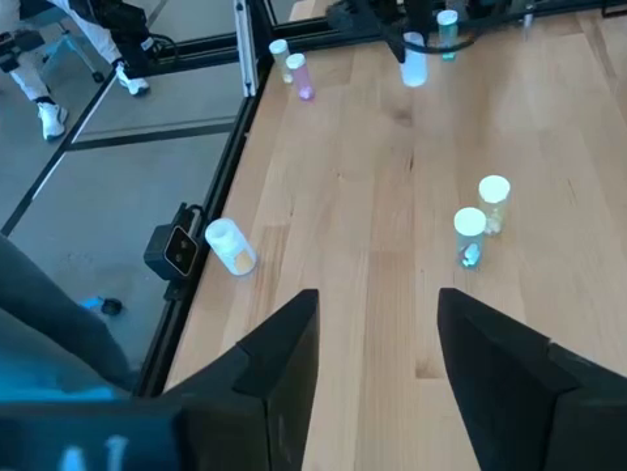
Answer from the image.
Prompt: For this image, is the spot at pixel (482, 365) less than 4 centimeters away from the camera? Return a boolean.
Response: False

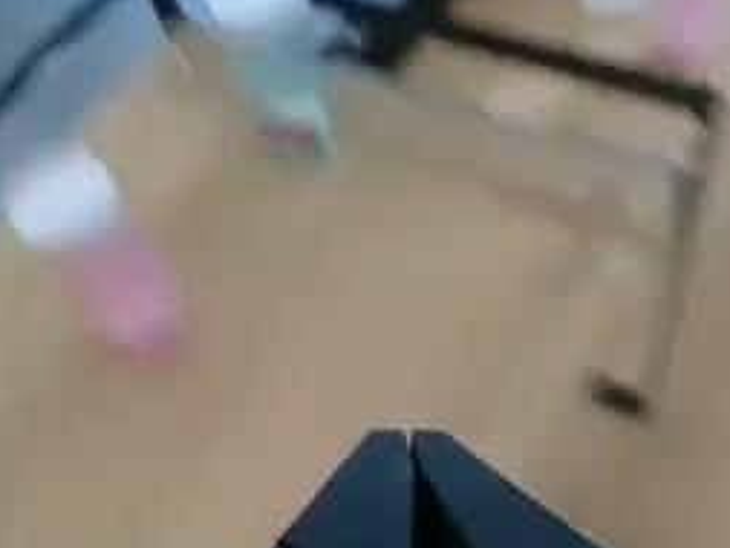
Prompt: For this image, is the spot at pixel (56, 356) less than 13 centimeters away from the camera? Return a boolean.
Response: False

